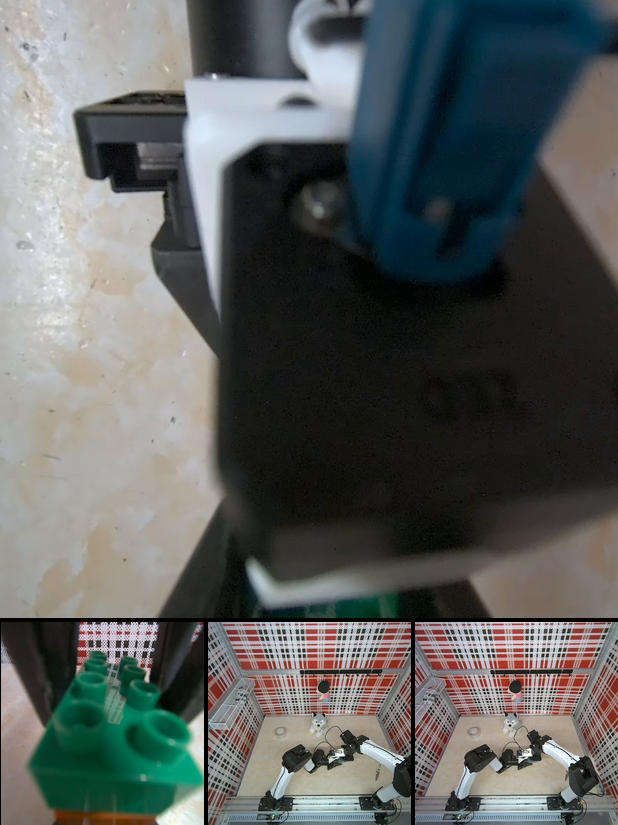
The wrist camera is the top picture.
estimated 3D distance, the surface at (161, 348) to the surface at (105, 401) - 3.1cm
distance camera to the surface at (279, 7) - 8.5cm
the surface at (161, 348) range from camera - 17.8cm
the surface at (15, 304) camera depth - 16.6cm
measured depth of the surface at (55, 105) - 15.0cm
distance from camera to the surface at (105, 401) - 18.1cm
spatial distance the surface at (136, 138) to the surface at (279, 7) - 3.9cm
